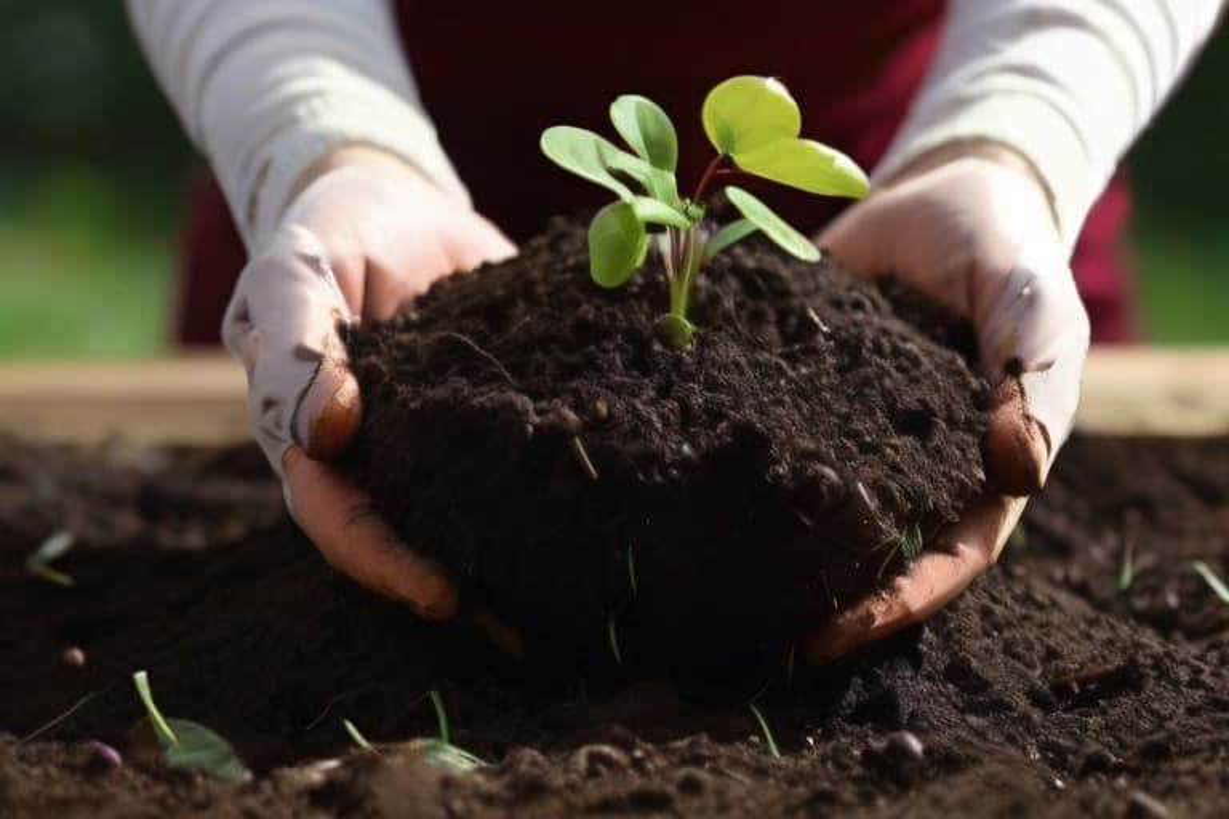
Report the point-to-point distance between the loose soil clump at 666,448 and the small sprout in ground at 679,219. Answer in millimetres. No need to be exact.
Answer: 73
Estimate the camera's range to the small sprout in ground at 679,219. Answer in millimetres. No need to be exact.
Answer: 843
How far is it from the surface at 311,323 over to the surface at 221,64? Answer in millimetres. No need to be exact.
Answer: 267
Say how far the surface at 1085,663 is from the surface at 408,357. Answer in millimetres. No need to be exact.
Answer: 248
